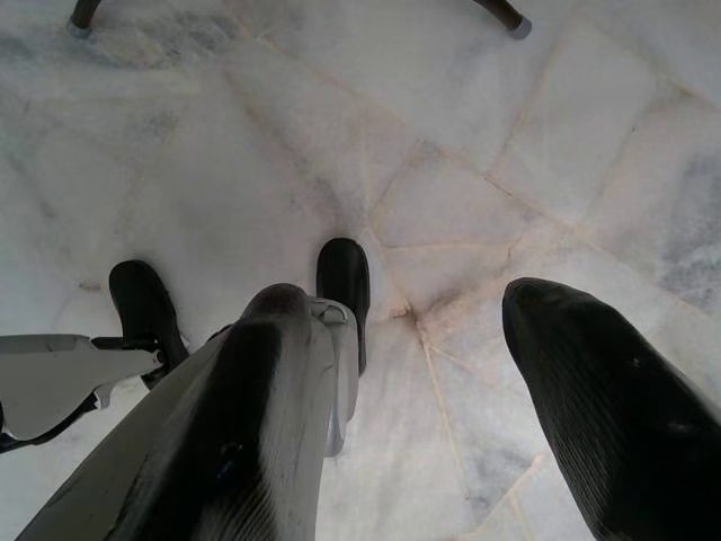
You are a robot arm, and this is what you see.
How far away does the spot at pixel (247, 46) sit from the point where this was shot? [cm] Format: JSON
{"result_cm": 64}
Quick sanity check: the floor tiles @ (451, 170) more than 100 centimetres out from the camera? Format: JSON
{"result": false}
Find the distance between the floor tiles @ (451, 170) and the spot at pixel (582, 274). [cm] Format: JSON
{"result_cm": 23}
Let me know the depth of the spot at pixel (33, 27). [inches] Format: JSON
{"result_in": 26}
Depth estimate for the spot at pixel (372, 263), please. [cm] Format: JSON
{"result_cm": 64}
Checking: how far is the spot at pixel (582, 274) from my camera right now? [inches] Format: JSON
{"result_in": 25}
